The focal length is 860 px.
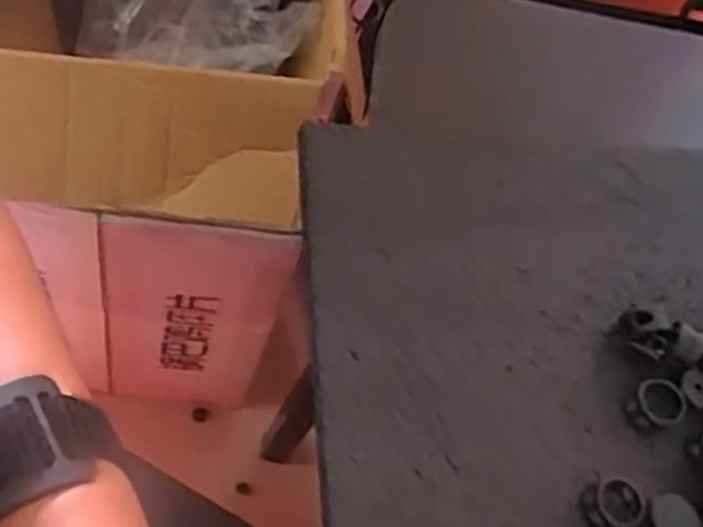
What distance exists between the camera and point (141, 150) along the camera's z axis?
0.56 metres

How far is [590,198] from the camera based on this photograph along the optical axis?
37.6 centimetres

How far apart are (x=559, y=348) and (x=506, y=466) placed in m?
0.05

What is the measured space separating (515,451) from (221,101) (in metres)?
0.33

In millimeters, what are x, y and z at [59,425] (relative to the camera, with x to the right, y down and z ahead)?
(-82, 46, 232)

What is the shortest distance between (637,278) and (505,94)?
0.09 metres

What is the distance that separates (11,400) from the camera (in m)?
0.23

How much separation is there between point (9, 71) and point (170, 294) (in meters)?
0.29

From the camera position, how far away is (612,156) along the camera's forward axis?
1.262 ft

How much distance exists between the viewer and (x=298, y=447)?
1.05 m

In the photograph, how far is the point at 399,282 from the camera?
0.33 meters

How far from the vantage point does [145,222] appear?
25.87 inches

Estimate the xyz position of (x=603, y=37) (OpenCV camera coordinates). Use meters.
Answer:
(0.112, -0.103, 0.424)

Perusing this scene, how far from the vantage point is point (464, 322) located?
33.4 cm

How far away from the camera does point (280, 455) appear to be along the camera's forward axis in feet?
3.45

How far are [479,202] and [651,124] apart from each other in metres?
0.09

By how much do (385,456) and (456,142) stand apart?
13.6 centimetres

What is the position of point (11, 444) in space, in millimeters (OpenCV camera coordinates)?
(-93, 49, 222)
